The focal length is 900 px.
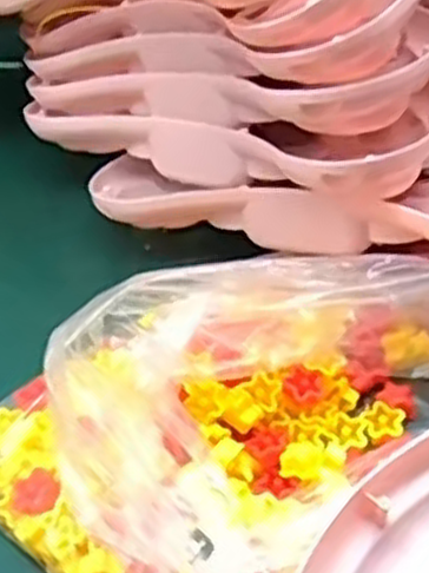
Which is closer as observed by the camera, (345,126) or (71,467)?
(71,467)

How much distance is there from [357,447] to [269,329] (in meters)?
0.088

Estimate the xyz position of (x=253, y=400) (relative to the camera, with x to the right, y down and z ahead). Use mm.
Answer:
(24, 68, 544)

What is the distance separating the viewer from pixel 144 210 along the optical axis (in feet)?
2.129

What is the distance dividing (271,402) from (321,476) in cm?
5.9

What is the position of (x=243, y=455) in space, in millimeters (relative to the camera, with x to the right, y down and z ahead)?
(17, 98, 525)

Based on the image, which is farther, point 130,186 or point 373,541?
point 130,186

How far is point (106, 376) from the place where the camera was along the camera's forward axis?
0.477 m

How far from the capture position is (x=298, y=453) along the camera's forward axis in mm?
518

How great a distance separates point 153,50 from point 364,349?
27.5 cm

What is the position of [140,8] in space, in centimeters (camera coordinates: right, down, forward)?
(-5.5, -20.7, 65.8)

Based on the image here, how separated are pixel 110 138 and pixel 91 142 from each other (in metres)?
0.019

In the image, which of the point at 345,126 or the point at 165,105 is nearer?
the point at 345,126

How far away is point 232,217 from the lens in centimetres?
63.8

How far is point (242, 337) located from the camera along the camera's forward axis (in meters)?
0.527

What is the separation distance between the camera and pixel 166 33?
647mm

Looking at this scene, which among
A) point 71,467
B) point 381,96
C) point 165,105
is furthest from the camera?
point 165,105

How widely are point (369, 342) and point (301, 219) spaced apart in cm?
10.2

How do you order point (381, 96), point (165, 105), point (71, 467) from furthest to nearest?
point (165, 105)
point (381, 96)
point (71, 467)

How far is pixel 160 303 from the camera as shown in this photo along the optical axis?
498mm

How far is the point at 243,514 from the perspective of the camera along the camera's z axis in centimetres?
48.2

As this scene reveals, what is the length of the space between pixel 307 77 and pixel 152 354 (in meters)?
0.192

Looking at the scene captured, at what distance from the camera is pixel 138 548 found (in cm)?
43.2
